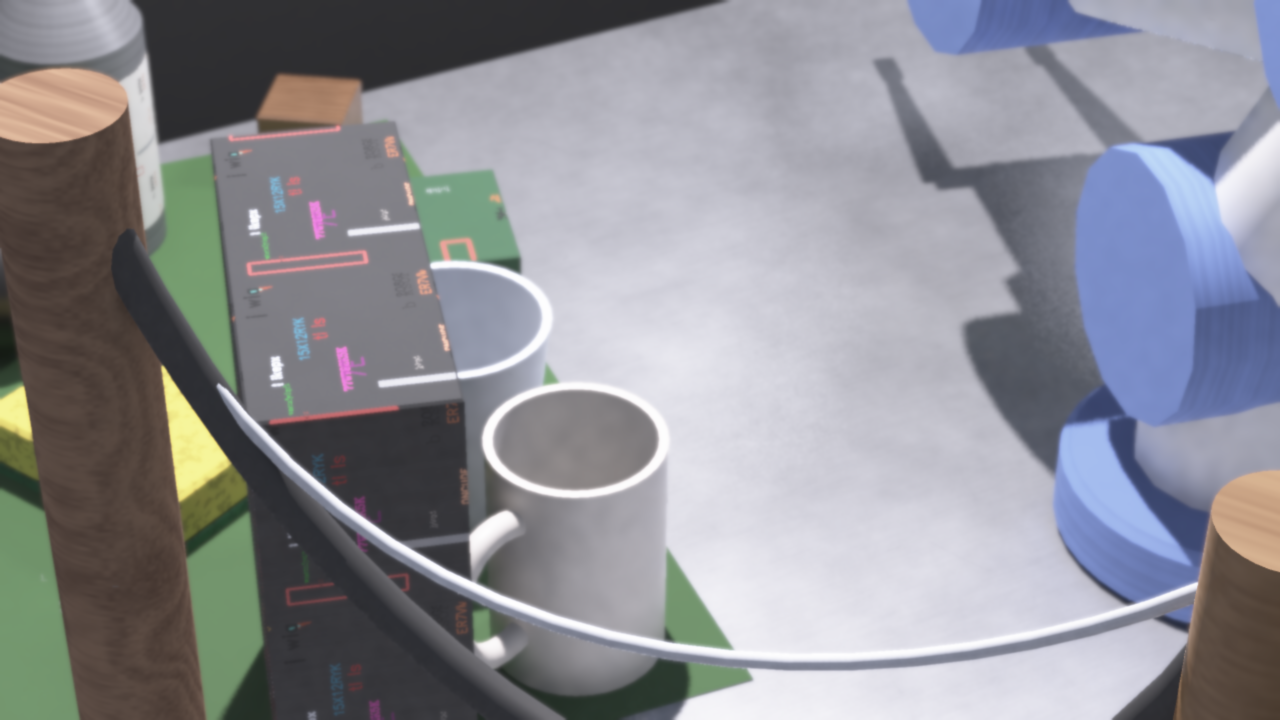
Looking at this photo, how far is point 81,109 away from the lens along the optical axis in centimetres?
47.3

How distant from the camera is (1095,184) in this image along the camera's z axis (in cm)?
93.4

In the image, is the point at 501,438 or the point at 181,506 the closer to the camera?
the point at 501,438

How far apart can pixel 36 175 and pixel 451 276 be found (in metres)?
0.507

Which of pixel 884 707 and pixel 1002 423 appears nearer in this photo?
pixel 884 707

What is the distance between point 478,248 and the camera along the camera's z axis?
1.100 meters

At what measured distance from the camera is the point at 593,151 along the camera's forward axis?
1.227 meters

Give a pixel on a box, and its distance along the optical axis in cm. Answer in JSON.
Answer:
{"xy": [345, 405], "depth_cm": 69.2}

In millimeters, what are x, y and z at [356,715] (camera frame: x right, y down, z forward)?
(-85, 107, 755)

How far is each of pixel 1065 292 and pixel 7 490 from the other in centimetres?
47.0

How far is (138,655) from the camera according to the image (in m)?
0.539

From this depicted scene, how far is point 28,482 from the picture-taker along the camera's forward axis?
3.301ft

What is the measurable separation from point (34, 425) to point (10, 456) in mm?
513

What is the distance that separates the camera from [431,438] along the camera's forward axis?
700mm

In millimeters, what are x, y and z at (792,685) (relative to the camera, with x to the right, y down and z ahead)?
(56, 120, 922)

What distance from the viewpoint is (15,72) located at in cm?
107.6

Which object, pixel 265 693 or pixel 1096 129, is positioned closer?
pixel 265 693

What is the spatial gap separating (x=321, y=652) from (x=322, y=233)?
0.416 ft
